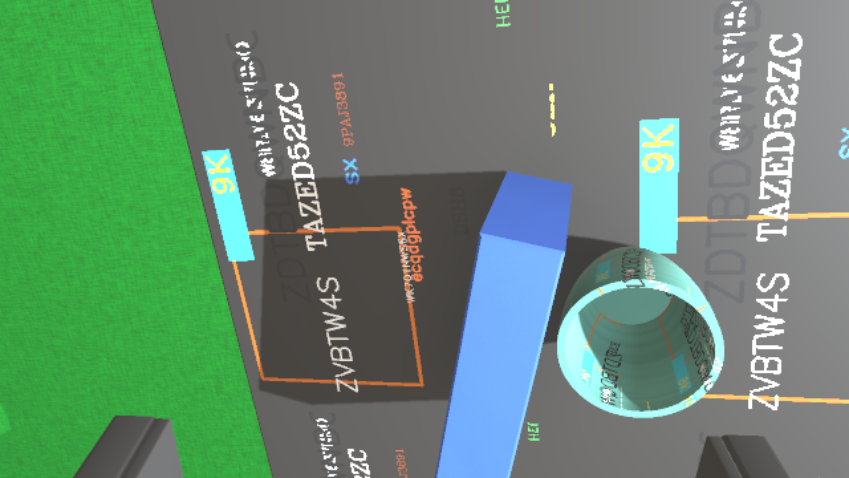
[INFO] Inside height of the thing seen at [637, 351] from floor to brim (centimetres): 4.3
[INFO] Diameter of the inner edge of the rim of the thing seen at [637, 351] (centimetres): 4.4
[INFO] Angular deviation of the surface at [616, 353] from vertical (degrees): 12
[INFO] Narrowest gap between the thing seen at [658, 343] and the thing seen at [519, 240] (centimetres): 0.5
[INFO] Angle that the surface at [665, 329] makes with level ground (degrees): 74
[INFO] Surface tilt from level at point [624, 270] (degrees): 87
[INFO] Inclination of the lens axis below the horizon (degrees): 64
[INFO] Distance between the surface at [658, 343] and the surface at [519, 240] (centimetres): 8.6
